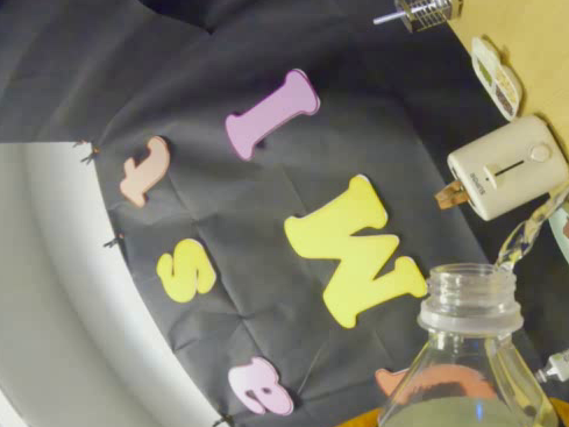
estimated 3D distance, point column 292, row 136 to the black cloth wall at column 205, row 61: 47.7 cm
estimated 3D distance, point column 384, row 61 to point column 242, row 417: 139.5 cm
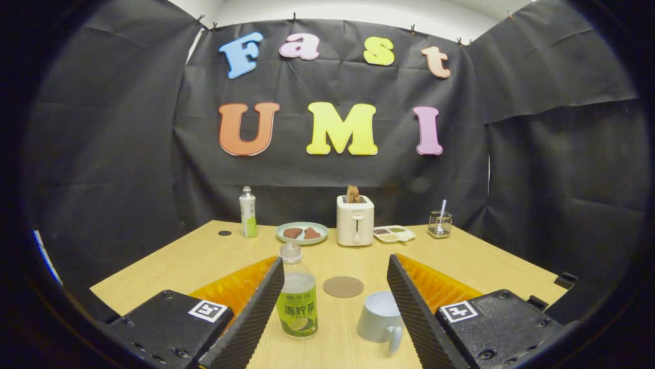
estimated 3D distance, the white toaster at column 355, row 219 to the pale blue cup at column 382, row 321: 45.9 cm
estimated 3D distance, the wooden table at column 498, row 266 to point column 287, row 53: 140.4 cm
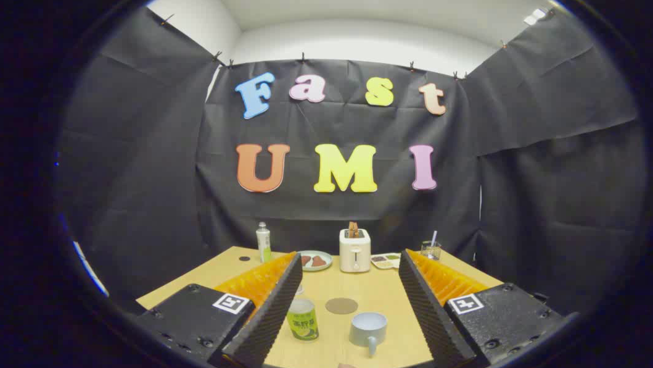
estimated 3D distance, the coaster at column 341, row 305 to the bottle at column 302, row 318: 24.6 cm
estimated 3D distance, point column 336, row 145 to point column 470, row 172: 87.6 cm
